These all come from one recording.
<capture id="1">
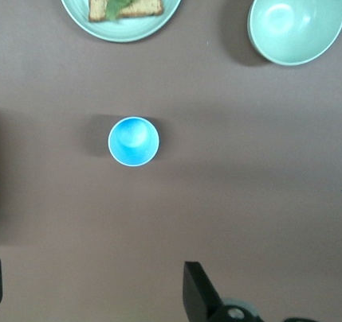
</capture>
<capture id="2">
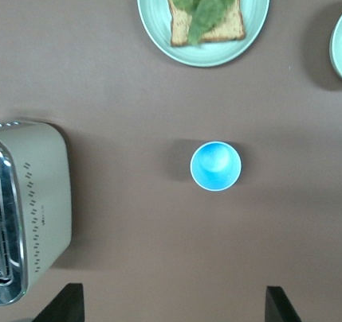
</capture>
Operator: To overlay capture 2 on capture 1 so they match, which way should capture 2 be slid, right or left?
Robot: left
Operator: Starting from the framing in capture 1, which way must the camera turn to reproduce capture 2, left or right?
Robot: left
